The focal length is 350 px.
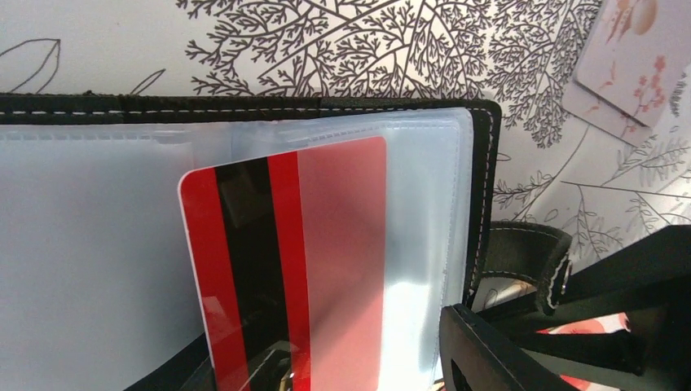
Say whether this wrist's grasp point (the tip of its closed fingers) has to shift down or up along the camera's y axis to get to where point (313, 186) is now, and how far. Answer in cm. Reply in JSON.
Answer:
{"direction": "up", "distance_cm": 3.6}

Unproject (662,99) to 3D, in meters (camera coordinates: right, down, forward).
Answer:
(0.124, -0.037, 0.137)

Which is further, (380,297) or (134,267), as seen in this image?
(380,297)

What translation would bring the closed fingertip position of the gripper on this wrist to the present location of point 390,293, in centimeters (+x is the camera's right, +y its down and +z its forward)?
(1.1, -0.5, 1.0)

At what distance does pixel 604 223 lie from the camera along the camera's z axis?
0.491ft

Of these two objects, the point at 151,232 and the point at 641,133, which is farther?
the point at 641,133

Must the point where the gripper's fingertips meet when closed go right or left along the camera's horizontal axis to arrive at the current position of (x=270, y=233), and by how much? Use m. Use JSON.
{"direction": "left", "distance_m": 0.019}

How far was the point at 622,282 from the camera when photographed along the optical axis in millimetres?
108

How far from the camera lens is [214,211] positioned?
0.071 m

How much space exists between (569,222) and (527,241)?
0.033 m

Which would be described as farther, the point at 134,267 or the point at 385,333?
the point at 385,333

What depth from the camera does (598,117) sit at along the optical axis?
0.128 meters

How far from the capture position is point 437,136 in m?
0.097

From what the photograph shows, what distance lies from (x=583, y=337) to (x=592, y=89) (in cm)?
9.3

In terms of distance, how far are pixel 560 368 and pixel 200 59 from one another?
155mm

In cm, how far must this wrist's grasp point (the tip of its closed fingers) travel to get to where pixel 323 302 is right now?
1.1

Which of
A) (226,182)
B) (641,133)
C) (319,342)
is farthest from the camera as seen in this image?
(641,133)

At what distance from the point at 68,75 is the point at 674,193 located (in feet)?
0.753

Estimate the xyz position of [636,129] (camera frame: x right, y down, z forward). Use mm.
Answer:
(115, -26, 139)

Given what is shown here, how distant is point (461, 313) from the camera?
8.3 centimetres

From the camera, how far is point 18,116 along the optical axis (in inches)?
2.67

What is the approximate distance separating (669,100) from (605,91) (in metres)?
0.043

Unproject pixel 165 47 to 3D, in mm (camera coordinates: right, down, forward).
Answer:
(-38, -31, 74)

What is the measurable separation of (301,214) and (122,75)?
0.155ft

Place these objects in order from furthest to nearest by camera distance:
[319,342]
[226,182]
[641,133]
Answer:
[641,133], [319,342], [226,182]

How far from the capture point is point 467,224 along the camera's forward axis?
112mm

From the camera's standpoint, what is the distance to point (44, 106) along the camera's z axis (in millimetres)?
69
